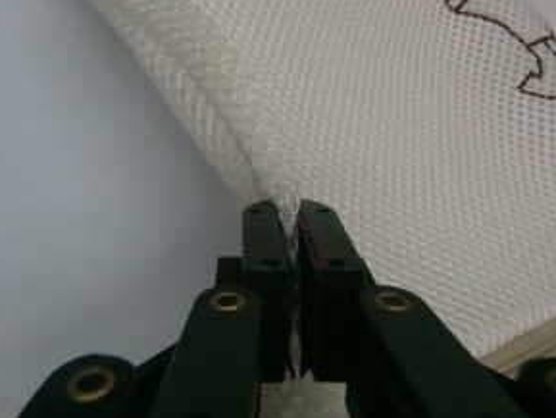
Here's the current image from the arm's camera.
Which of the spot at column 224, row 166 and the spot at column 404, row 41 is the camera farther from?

The spot at column 404, row 41.

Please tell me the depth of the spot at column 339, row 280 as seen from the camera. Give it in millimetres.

79 mm.

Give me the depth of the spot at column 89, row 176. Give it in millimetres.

146 mm.

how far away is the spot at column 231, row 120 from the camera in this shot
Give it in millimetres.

129 mm.

